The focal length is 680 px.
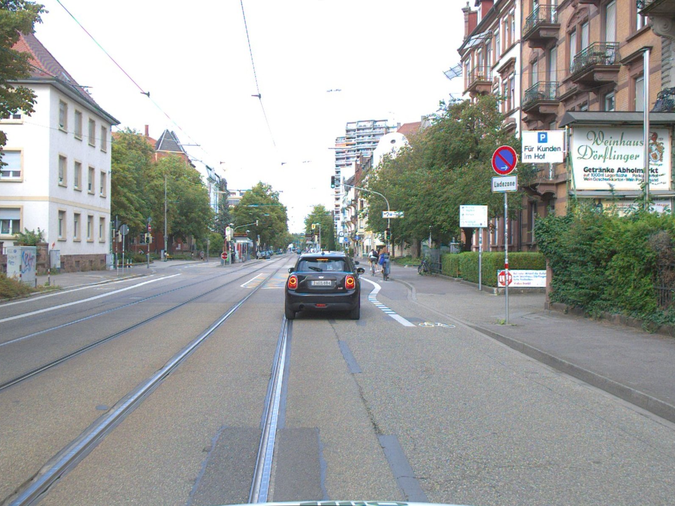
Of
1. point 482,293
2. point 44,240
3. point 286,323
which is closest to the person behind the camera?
point 286,323

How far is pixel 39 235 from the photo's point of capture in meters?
36.7

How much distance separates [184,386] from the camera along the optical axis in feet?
25.0

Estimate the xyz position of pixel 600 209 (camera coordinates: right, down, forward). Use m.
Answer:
(5.40, -0.85, 14.18)

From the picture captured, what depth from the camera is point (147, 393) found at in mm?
7395

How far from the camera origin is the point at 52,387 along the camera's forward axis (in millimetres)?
7476

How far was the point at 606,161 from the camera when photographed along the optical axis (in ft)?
55.9

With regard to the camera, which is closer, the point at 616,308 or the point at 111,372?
the point at 111,372

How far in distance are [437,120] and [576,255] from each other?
21.2 metres

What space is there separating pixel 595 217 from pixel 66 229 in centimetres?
3306

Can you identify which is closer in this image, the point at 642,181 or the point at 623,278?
the point at 623,278

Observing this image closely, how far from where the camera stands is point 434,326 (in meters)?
14.5

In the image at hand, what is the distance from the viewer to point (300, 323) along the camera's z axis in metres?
14.5

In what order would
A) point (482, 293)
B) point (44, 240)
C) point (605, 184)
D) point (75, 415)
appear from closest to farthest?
point (75, 415), point (605, 184), point (482, 293), point (44, 240)

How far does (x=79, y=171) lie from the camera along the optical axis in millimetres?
42053

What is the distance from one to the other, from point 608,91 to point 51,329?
23397 mm

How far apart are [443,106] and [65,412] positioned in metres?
31.6

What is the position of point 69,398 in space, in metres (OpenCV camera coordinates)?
(-2.75, 1.42, 6.92)

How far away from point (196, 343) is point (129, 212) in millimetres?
59504

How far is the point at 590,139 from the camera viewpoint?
17.0 m

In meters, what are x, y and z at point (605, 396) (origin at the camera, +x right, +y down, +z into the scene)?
(3.03, 1.55, 7.83)

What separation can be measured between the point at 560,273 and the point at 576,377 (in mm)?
8131

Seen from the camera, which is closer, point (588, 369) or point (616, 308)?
point (588, 369)
